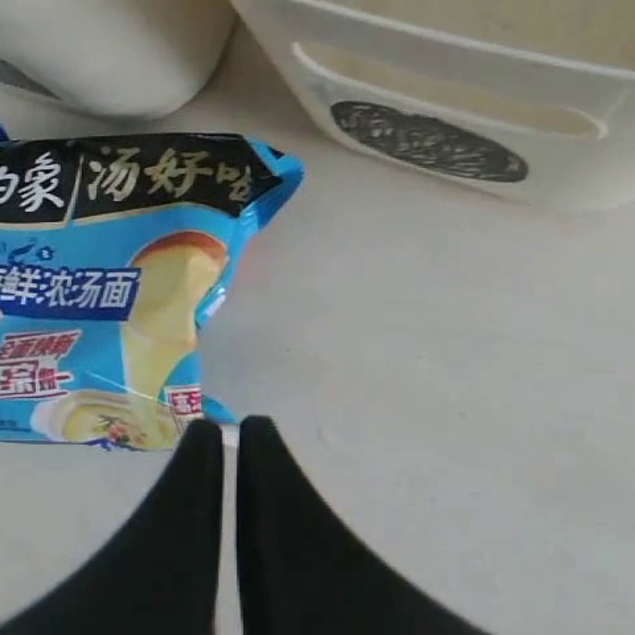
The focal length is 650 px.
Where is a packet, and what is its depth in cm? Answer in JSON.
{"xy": [91, 254], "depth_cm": 25.8}
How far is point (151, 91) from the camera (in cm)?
27.6
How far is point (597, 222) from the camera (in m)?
0.248
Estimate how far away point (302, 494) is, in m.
0.089
